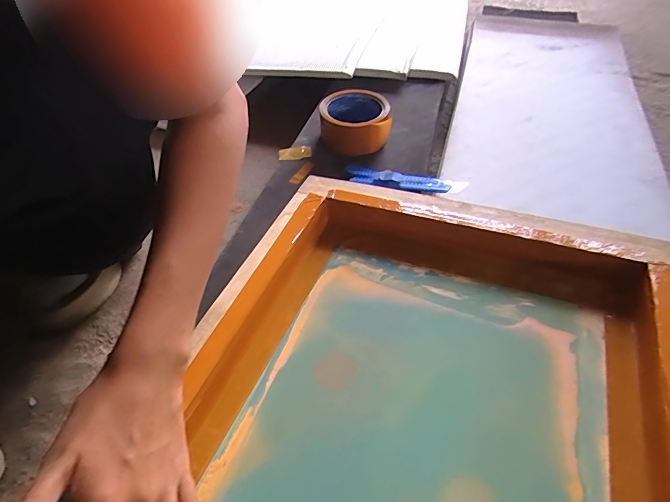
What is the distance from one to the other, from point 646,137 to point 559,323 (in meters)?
0.401

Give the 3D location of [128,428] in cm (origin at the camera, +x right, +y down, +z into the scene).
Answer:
(-11.9, 10.3, 23.4)

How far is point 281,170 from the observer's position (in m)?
0.538

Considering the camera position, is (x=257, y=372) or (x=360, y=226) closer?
(x=257, y=372)

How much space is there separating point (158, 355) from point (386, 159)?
0.414 m

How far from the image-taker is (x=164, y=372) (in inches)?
10.17

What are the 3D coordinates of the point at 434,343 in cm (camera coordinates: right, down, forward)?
(8.6, 8.0, 35.0)

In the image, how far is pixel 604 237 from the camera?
1.227 feet

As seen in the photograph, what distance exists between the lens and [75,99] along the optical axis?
0.481m

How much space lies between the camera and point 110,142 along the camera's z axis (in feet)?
1.667

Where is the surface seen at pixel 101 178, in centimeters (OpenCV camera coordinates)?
(-29.7, -9.3, 51.4)

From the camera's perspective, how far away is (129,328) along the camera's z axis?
0.254 m

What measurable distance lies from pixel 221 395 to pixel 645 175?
567 mm

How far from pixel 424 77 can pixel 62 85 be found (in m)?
0.521

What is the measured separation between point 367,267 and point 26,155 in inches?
16.34

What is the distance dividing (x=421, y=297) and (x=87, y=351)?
354mm

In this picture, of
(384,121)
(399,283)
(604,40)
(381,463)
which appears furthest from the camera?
(604,40)

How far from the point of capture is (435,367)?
0.336m

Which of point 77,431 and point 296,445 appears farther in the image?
point 296,445

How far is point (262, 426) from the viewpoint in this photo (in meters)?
0.312

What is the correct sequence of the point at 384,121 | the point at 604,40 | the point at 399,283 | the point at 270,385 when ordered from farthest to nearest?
the point at 604,40
the point at 384,121
the point at 399,283
the point at 270,385

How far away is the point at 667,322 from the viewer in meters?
0.308

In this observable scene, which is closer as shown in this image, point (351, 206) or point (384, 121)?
point (351, 206)
